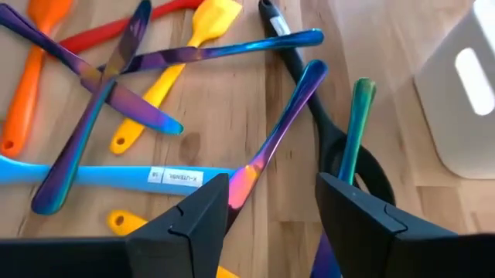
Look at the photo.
Operator: Using top-left origin pixel coordinates, which of the iridescent purple utensil at 50,196 or the orange spatula at 52,12 has the maximum vertical coordinate?
Robot: the iridescent purple utensil
Operator: Hit the orange spatula at 52,12 from its right side, as seen in the image: would it move toward the picture's middle?
Robot: no
Operator: If the orange spatula at 52,12 were nudged toward the picture's centre line, which way would it travel, right or left?
Robot: right
Operator: In the camera's view, which direction should the gripper travel to get farther from the iridescent purple utensil at 50,196, left or right?
Robot: right
